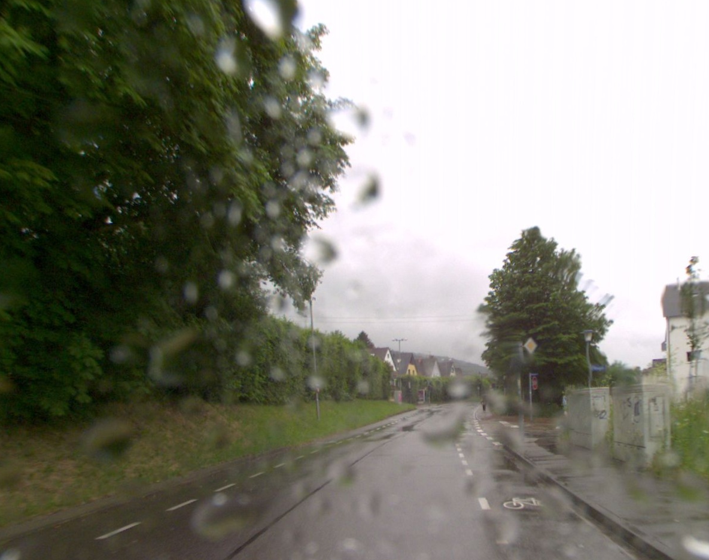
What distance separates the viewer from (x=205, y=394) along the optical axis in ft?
71.1

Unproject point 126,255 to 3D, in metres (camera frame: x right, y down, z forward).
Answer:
(-4.85, -0.41, 13.46)

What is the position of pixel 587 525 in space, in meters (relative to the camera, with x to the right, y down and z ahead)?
(2.81, 2.88, 6.34)

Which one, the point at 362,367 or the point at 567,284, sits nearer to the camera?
the point at 567,284

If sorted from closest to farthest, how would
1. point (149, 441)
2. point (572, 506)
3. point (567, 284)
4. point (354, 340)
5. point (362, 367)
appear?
point (572, 506), point (149, 441), point (567, 284), point (354, 340), point (362, 367)

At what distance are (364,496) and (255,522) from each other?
2147mm

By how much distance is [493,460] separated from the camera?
1383 centimetres

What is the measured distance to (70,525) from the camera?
905cm

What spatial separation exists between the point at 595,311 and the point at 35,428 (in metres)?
39.1

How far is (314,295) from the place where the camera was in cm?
2012

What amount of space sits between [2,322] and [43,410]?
2.77 metres

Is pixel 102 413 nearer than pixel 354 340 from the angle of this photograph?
Yes

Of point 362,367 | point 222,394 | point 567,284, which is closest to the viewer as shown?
point 222,394

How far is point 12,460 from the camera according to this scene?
33.0ft

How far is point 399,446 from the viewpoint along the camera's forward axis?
59.3 ft

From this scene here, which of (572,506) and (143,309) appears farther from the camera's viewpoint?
(143,309)

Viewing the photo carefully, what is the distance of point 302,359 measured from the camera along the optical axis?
3311cm

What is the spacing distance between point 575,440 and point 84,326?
1282cm

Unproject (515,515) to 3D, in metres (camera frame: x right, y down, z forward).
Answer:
(2.10, 2.99, 6.98)

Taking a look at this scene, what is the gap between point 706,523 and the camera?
551cm

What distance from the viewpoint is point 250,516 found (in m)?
7.63

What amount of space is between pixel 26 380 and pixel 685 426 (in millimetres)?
12821

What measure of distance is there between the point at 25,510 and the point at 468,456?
10.2m
